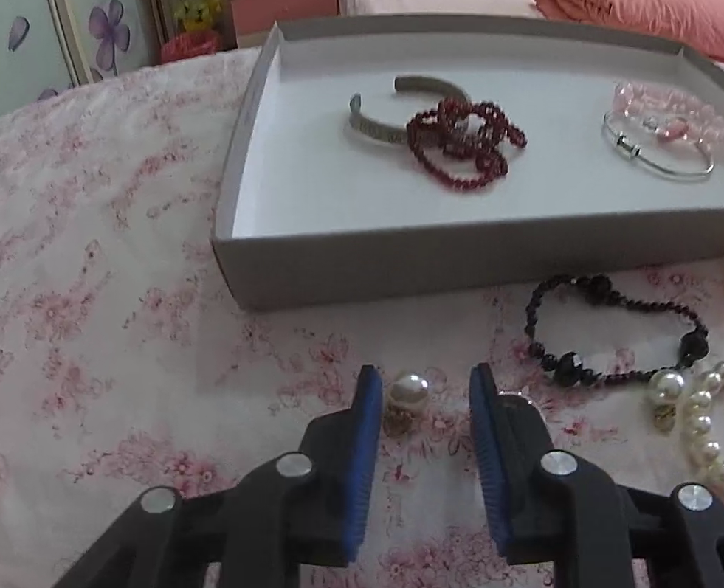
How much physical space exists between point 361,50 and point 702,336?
0.258 metres

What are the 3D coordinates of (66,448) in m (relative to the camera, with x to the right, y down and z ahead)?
(-0.105, 0.054, 0.127)

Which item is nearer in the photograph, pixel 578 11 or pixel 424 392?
pixel 424 392

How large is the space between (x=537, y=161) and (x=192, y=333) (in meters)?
0.172

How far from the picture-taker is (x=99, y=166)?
0.227m

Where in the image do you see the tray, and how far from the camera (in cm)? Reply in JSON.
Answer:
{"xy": [502, 249], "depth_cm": 14.0}

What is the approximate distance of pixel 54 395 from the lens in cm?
13.9

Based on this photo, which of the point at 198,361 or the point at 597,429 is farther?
the point at 198,361

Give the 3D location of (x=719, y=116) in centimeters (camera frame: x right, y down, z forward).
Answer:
(25.9, -12.9, 23.7)

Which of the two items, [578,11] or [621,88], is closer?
[621,88]

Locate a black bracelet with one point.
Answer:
(613,334)

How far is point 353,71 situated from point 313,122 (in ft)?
0.211

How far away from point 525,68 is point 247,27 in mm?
1702

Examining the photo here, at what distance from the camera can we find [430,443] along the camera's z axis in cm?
12.6

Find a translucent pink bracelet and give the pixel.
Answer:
(680,120)

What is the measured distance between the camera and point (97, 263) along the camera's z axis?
0.587 feet

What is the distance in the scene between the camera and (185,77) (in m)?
0.292

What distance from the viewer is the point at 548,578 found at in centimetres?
9.7

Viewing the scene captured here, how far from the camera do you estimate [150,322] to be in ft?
0.517

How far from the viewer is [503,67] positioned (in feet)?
0.880
